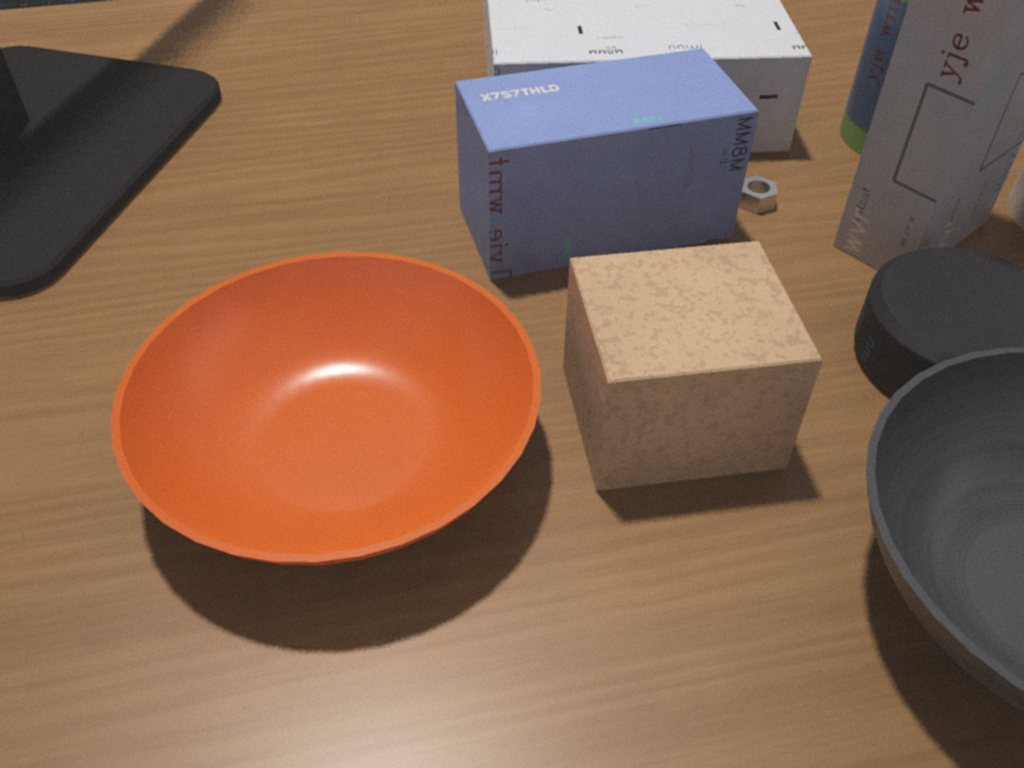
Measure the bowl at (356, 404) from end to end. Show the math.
True size ≈ 16.1 cm
Edge pixels: (112, 437), (540, 380)
Apparent size = √((540 − 112)² + (437 − 380)²) = 432 px
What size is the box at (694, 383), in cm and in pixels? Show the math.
True size ≈ 9.4 cm
Edge pixels: (679, 248), (706, 477)
Apparent size = √((706 − 679)² + (477 − 248)²) = 231 px
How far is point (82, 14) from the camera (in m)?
0.68
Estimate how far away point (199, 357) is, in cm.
40.4
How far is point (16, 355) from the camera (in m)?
0.44
